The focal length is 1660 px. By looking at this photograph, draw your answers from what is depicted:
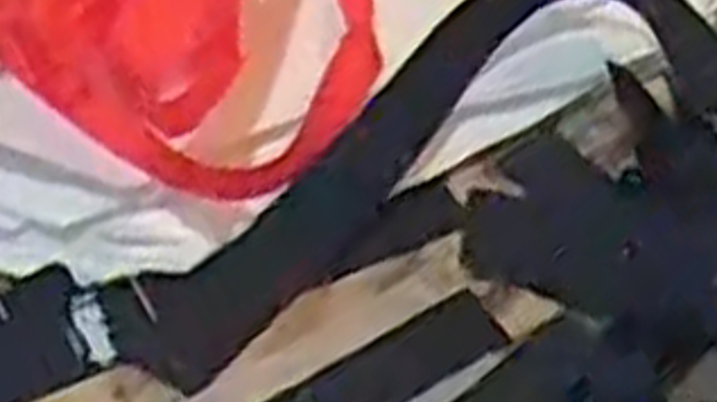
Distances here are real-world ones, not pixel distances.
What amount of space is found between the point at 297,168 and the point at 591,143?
0.096 metres

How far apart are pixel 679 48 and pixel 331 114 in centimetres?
11.6

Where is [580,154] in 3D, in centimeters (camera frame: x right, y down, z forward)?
(7.2, -1.5, 53.7)

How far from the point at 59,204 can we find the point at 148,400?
0.070 metres

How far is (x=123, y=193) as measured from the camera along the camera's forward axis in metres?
0.513

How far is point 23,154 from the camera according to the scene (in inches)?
20.19

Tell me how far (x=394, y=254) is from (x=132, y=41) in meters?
0.105

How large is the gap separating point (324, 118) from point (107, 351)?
0.100 meters

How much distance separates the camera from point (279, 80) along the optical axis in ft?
1.767

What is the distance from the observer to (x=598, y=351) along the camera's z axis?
1.603 ft

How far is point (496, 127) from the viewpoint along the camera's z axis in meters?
0.536

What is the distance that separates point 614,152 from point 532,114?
29 millimetres

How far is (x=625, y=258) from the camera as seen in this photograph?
0.508 m

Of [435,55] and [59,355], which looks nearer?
[59,355]

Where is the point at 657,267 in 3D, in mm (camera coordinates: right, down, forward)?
(91, 20, 504)

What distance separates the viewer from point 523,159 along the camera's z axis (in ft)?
1.748

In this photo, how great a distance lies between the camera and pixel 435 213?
52.3 cm

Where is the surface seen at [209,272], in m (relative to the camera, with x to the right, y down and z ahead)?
(-0.045, 0.022, 0.512)

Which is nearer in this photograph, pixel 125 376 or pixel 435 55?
pixel 125 376

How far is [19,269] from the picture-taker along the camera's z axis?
0.514 meters
